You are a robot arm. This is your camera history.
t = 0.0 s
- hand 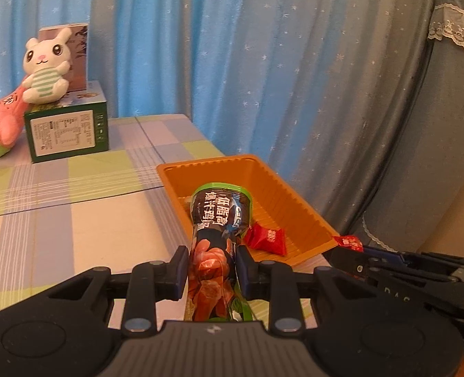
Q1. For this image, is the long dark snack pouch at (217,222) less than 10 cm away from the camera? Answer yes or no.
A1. No

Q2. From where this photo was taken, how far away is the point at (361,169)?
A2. 122.8 cm

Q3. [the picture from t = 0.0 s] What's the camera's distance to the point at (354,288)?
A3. 8.1 cm

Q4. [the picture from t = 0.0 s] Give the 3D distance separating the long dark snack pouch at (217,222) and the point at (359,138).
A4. 110.8 cm

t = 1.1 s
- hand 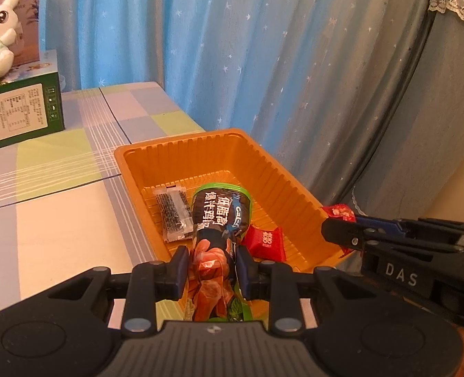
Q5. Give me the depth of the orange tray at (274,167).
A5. 36.5 cm

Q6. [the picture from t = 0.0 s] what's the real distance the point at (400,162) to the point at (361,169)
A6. 27.1 cm

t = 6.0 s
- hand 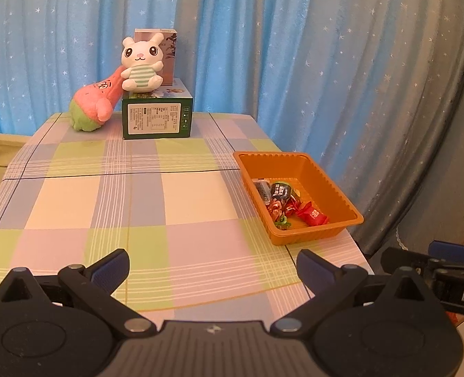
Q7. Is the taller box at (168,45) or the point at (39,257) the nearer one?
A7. The point at (39,257)

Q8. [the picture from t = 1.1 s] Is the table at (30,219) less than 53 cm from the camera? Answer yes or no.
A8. Yes

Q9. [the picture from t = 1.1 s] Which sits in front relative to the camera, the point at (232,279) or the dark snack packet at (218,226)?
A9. The point at (232,279)

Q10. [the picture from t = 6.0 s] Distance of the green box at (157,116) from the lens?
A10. 68.4 cm

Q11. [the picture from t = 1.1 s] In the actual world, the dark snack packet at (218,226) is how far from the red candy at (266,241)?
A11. 15.8 cm

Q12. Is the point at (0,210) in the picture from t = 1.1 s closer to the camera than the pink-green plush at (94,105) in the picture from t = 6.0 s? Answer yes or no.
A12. Yes

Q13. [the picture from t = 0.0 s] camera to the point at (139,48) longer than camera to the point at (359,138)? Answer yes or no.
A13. No

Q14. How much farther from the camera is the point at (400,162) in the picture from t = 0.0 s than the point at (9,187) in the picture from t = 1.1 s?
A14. 67.8 cm

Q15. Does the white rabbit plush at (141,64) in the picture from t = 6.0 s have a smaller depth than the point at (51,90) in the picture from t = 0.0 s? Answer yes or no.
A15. No

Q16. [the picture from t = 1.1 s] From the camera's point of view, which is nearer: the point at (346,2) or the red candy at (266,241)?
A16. The red candy at (266,241)

